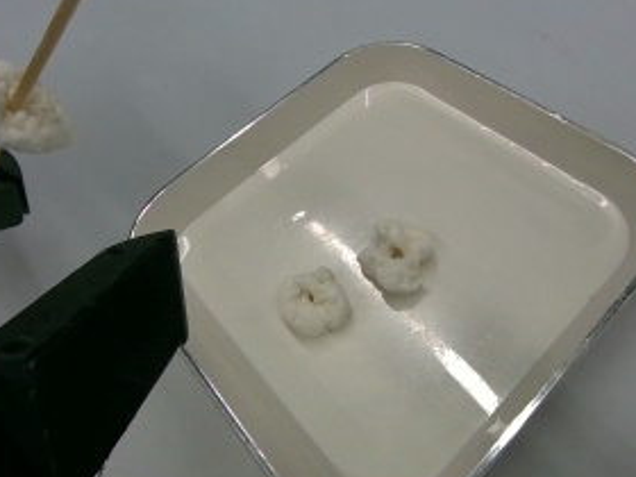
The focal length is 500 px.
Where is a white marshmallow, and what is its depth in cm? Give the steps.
Position in the image: (312, 296)
Edge pixels: (279, 314), (344, 293)
Size in pixels = sqrt((344 - 279)^2 + (314 - 293)^2) = 68 px
Real size ≈ 2.3 cm
Distance = focal length * real size / size in pixels = 500 * 2.3 / 68 = 16.9 cm
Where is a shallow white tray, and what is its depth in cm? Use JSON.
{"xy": [391, 400], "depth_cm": 15.0}
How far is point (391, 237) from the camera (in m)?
0.173
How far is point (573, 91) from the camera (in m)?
0.211
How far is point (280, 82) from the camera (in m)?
0.248
